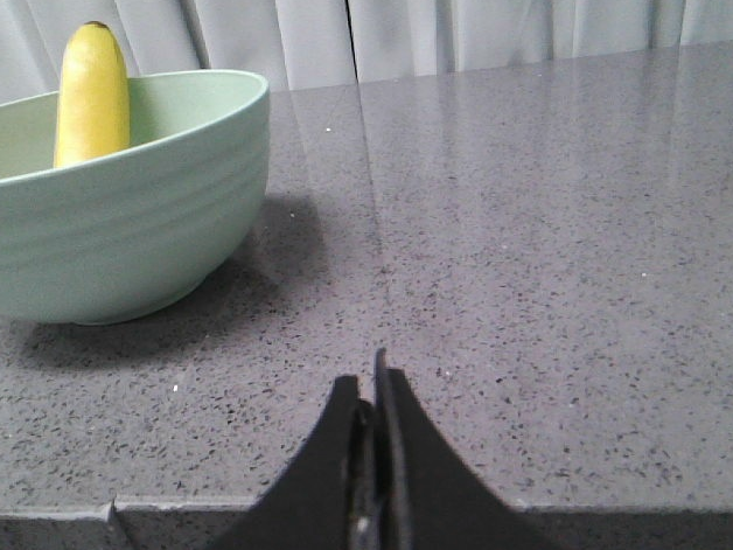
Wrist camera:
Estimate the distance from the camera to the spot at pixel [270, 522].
0.068 meters.
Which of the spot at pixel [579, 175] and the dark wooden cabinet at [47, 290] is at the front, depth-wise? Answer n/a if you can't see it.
n/a
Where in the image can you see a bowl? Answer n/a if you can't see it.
[131, 220]
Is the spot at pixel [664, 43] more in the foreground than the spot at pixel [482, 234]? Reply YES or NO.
NO.
